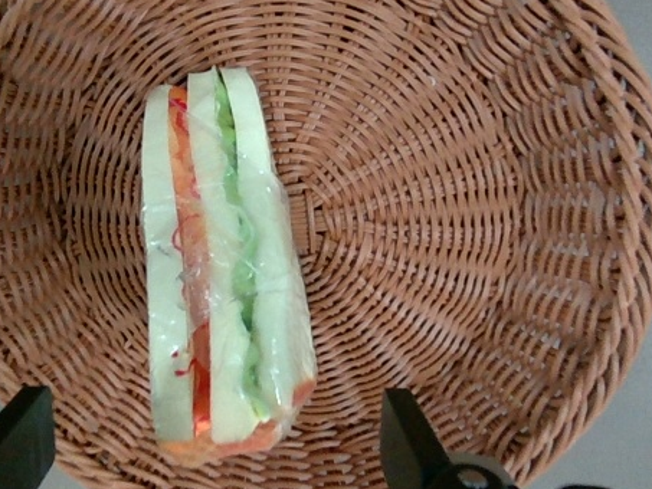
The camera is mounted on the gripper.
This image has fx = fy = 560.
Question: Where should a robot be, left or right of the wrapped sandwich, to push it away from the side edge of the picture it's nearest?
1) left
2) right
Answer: 1

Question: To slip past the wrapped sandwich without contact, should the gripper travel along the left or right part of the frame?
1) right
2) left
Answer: 1

